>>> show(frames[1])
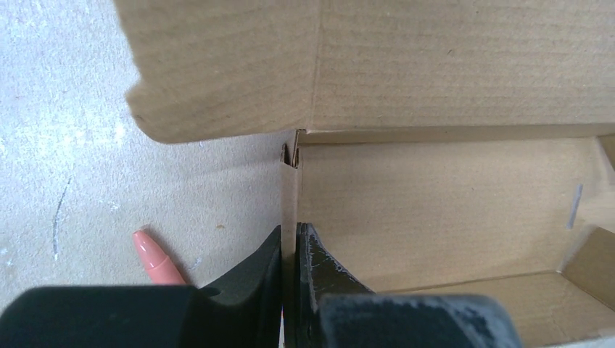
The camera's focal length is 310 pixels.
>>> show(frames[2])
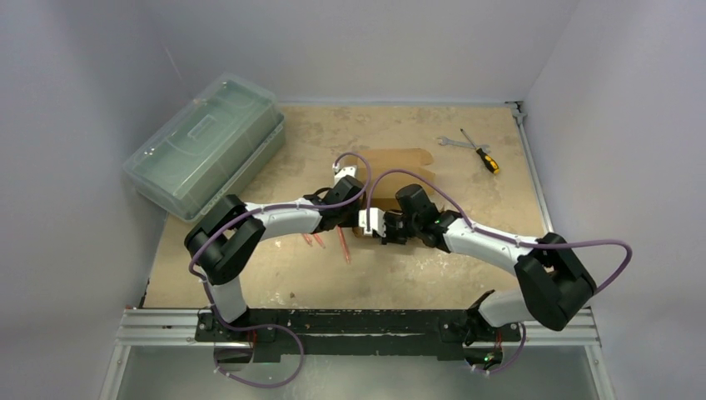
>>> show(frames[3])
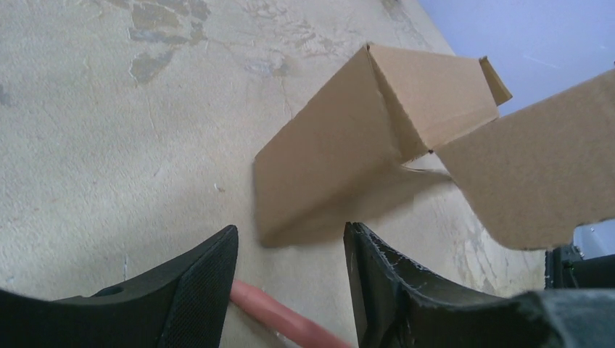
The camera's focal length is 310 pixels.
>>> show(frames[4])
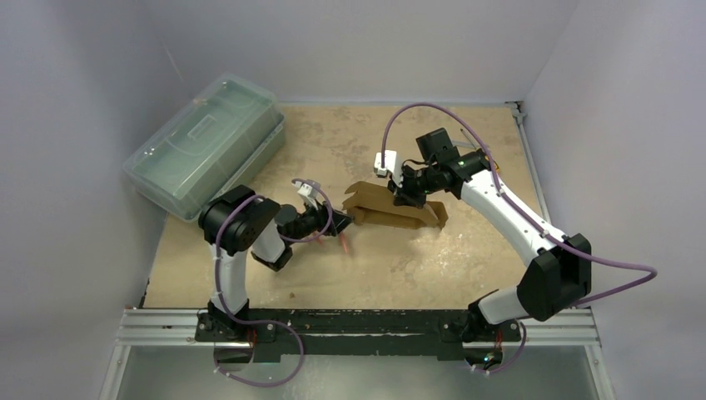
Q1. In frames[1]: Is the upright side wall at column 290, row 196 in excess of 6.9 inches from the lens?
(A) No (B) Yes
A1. A

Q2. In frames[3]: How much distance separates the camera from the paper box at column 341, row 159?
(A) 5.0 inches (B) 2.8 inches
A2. A

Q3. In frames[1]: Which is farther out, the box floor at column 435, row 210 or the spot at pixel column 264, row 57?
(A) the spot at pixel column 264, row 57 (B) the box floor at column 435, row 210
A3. B

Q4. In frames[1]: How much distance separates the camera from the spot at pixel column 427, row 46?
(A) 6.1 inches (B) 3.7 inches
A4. B

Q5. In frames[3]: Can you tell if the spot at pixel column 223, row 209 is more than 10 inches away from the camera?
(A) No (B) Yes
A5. A

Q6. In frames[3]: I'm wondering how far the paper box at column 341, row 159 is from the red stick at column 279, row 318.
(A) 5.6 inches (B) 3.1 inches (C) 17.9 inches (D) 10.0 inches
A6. B

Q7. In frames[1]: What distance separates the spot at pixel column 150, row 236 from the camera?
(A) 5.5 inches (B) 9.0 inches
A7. A

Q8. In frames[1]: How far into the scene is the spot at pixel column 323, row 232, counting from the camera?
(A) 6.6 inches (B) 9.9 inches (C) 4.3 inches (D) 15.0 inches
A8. A

